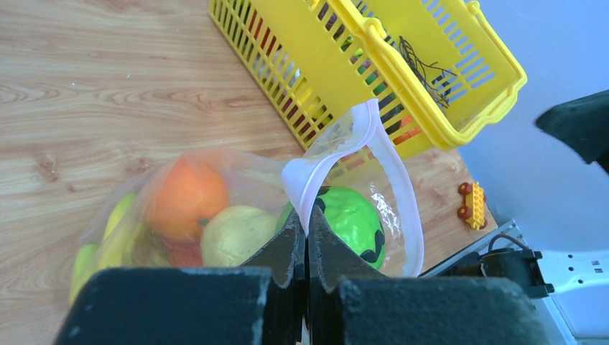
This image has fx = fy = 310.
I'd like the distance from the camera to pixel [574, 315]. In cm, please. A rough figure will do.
The camera is 69 centimetres from pixel [574, 315].
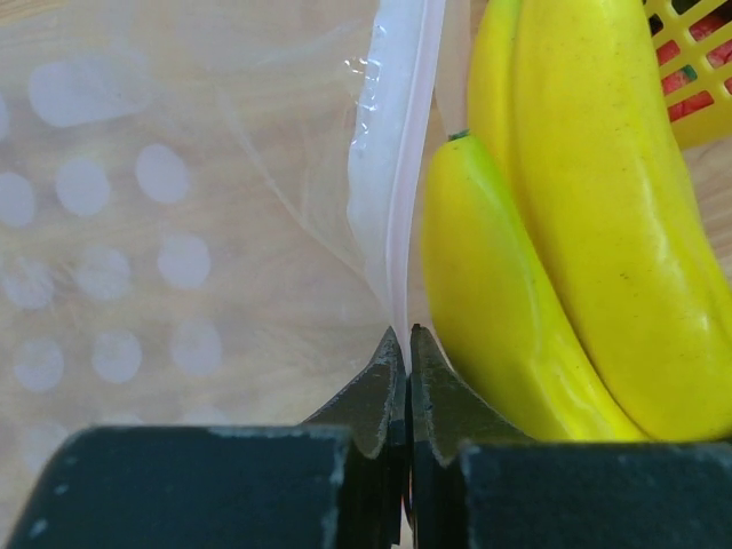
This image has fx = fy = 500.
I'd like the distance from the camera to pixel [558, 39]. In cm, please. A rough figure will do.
The camera is 11 centimetres from pixel [558, 39].
